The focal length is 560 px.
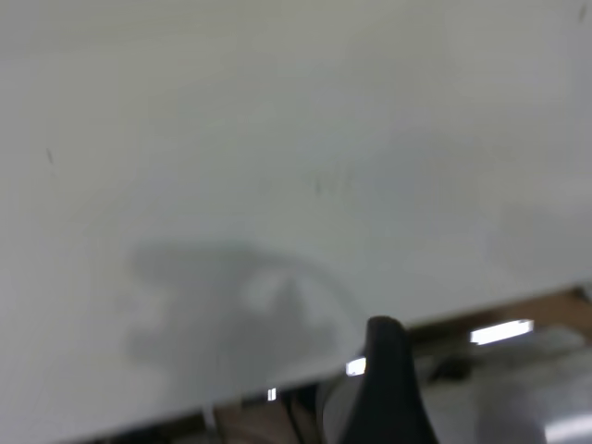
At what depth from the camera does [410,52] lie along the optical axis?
0.49 meters

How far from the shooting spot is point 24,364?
1.468 ft

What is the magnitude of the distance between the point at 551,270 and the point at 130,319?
0.36 metres

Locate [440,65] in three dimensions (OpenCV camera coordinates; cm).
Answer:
(12.0, -14.2, 49.6)

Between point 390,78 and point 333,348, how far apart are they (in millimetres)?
237

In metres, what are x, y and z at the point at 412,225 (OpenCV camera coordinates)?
(0.095, -0.003, 0.490)

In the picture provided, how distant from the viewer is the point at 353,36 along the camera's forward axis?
487 mm

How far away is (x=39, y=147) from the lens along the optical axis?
0.45m

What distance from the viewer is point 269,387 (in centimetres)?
47.1

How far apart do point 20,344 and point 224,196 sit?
19.6 cm

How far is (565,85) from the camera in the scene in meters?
0.51

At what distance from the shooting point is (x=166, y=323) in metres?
0.46

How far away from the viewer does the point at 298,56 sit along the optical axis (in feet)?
1.58

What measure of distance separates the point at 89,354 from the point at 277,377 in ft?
0.50

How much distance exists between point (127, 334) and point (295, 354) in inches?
5.42

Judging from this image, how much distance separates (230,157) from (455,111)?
7.84 inches

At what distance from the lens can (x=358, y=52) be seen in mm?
487

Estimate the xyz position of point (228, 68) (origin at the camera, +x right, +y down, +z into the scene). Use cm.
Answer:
(-6.2, -13.3, 47.4)
